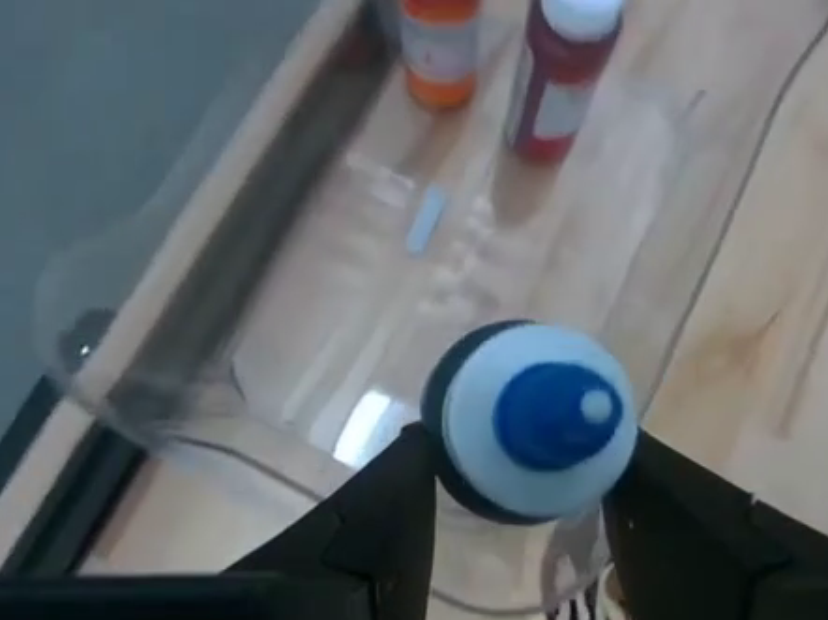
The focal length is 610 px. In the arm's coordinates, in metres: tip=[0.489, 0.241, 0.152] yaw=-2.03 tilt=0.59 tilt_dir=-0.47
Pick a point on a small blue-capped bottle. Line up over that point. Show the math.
Small blue-capped bottle: pixel (529, 405)
Where the gripper would land: (525, 449)
Offset right in the picture ≈ -0.003 m
Offset up in the picture ≈ 0.003 m
Picture right, in the arm's axes = (cos(yaw), sin(yaw)) = (cos(-2.03), sin(-2.03)) = (-0.443, -0.896)
Picture up, in the arm's axes = (-sin(yaw), cos(yaw)) = (0.896, -0.443)
Move = offset right × picture right + offset up × picture up = -0.003 × (-0.443, -0.896) + 0.003 × (0.896, -0.443) = (0.004, 0.001) m
New position = tip + move = (0.489, 0.241) + (0.004, 0.001) = (0.493, 0.242) m
Distance to move = √(0.004² + 0.001²) = 0.004 m
Lined up to begin with (within 0.02 m)? 0.004 < 0.02, so yes
